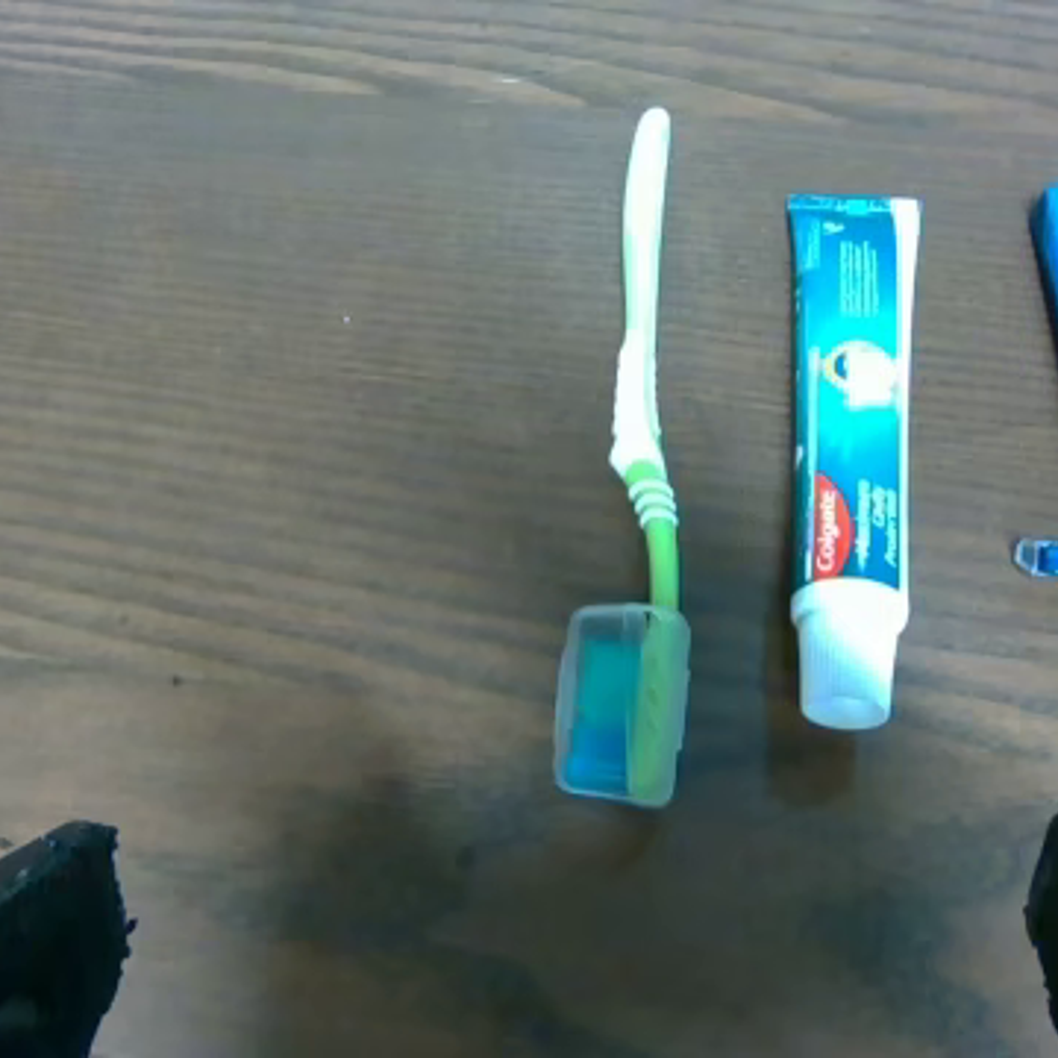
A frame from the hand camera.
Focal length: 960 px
Operator: If the camera wanted to lean toward the toothpaste tube, which way would it lean, left or right?
Robot: Right.
Operator: Sliding the camera sideways to get the toothpaste tube out of the shot quickest, which way should it move, right or left?
Robot: Left.
